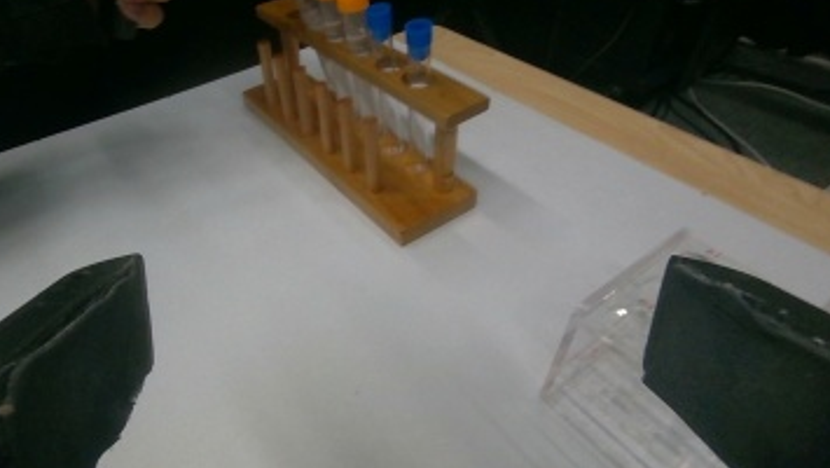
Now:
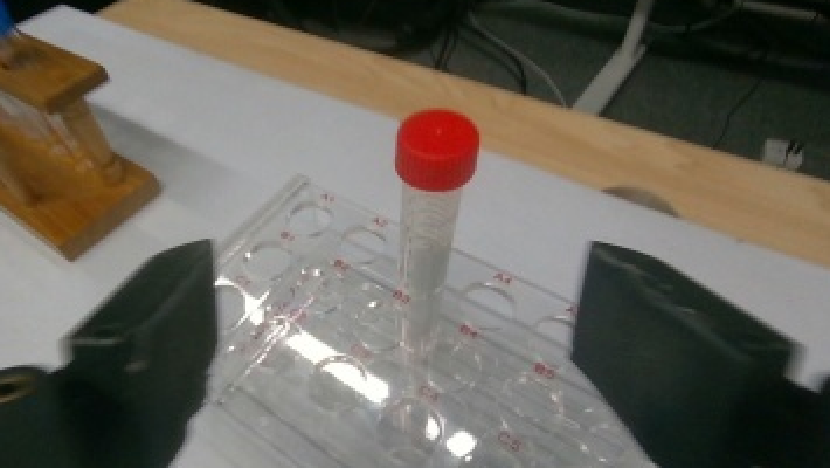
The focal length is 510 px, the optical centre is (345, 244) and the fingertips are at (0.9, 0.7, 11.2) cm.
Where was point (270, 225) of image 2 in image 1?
[653, 267]
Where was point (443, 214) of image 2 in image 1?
out of view
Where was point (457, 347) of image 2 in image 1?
out of view
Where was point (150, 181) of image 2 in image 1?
[473, 196]
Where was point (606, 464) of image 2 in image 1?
out of view
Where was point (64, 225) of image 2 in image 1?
[404, 215]
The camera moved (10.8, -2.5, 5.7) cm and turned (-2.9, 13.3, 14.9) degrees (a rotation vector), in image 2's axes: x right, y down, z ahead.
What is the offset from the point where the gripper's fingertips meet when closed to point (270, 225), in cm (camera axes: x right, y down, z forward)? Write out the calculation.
Same point in image 1: (653, 267)
Lens distortion: small
Without the rotation = (653, 267) rotated by (2.9, -13.3, -14.9) degrees = (504, 183)
Shift in x = 504 − 270 = 234 px
Pixels from centre = 504 − 345 = 159 px
Depth = (focal length × move right − pixels from centre × move ahead) ÷ shift = (510 × 10.8 − 159 × 5.7) ÷ 234 = (5508 − 906.3) ÷ 234 = 4601.7 ÷ 234 = 19.7 cm
Right of the camera = (x − centre x) × depth ÷ focal length = (270 − 345) × 19.7 ÷ 510 = -2.9 cm
Down from the camera = (y − centre y) × depth ÷ focal length = (225 − 244) × 19.7 ÷ 510 = -0.7 cm
From the fingertips = (right, down, depth) − fingertips = (-2.9, -0.7, 19.7) − (0.9, 0.7, 11.2) = (-3.8, -1.4, 8.5) cm
Between the fingers? no
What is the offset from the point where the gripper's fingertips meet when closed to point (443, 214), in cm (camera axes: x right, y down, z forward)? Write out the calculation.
Same point in image 1: out of view, so can't triangulate
Depth by eye ≈ 13.9 cm
Right of the camera = (x − centre x) × depth ÷ focal length = (443 − 345) × 13.9 ÷ 510 = 2.7 cm
Down from the camera = (y − centre y) × depth ÷ focal length = (214 − 244) × 13.9 ÷ 510 = -0.8 cm
From the fingertips = (right, down, depth) − fingertips = (2.7, -0.8, 13.9) − (0.9, 0.7, 11.2) = (1.8, -1.5, 2.7) cm
Between the fingers? no
